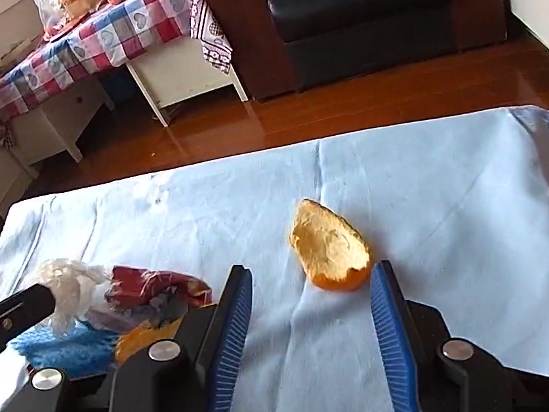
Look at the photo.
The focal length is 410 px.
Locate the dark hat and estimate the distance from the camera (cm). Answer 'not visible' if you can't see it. not visible
